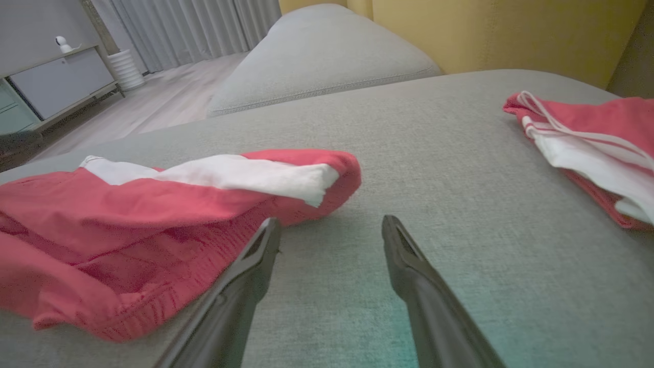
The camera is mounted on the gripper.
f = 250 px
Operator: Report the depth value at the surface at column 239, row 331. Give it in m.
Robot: About 0.068 m
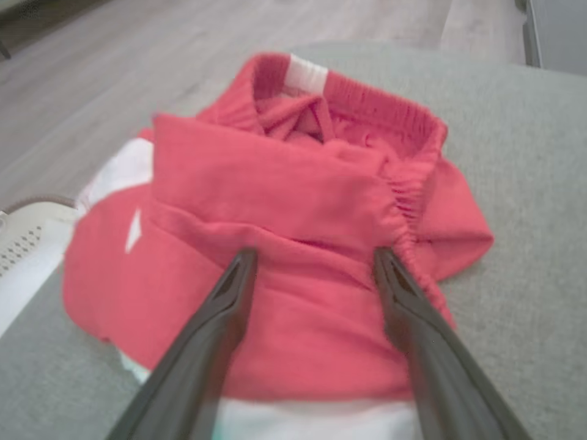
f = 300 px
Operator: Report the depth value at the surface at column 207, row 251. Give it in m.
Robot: About 0.109 m
